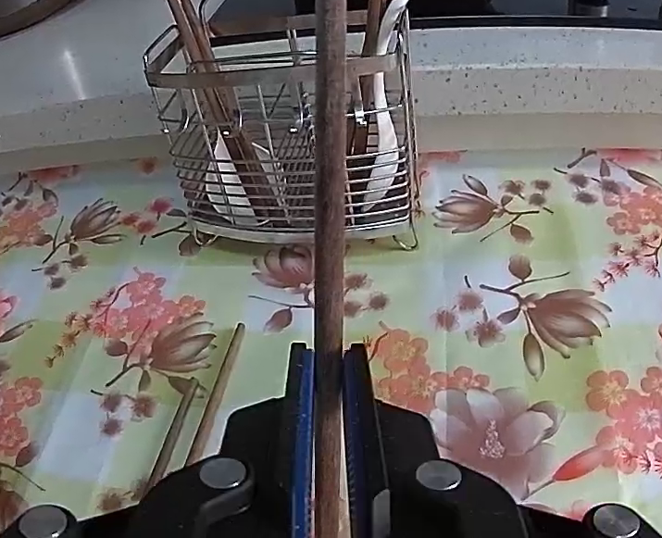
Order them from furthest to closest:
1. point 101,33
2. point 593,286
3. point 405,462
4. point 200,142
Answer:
point 101,33 > point 200,142 > point 593,286 > point 405,462

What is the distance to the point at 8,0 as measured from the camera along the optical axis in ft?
1.902

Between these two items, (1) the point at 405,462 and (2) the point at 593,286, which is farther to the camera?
(2) the point at 593,286

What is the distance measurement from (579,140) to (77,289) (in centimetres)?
41.4

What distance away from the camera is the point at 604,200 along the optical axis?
399 mm

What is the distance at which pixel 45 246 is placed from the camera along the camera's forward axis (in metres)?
0.450

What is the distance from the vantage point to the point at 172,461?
0.297m

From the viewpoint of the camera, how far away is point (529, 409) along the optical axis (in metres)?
0.292

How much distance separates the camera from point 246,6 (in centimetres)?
49.8

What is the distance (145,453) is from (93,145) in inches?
11.76

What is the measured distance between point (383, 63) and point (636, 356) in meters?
0.223

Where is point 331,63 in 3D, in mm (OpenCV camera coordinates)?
(0, -39, 104)

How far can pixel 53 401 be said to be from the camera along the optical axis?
1.096ft

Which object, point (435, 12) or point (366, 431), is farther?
point (435, 12)

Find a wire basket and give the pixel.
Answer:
[189, 131]

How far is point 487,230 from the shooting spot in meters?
0.393

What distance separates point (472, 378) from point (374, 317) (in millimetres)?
74

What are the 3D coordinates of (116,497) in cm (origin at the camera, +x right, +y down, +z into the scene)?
(-11.8, 12.9, 28.3)
